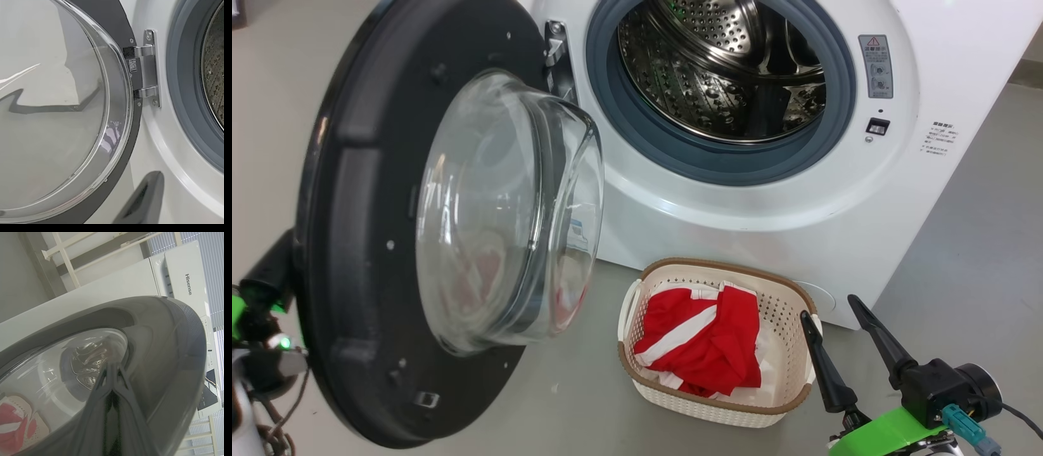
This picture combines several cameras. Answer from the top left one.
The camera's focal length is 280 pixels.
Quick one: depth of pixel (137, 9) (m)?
about 0.515 meters
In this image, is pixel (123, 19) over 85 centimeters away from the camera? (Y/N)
N
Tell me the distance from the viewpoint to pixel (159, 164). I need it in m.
about 0.582 meters
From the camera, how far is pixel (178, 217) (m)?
about 0.581 meters
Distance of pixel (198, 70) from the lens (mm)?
about 530 millimeters
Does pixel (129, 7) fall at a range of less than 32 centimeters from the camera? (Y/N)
N
